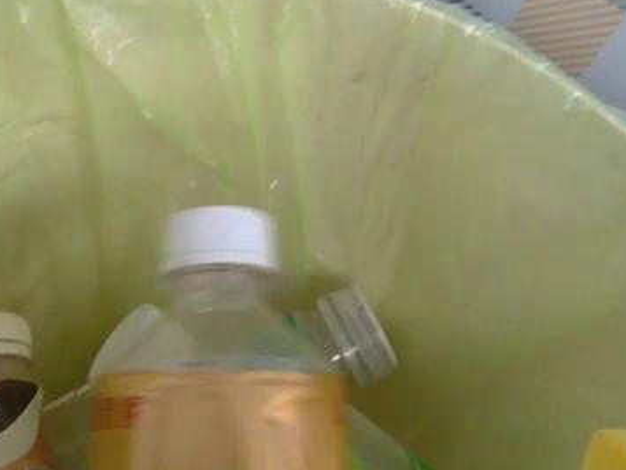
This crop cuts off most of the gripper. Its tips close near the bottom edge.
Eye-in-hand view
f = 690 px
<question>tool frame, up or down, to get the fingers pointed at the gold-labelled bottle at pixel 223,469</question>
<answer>Down.</answer>
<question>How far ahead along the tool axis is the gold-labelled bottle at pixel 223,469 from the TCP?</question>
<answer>About 1.7 in.</answer>
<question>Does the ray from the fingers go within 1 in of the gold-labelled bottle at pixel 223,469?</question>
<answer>No.</answer>
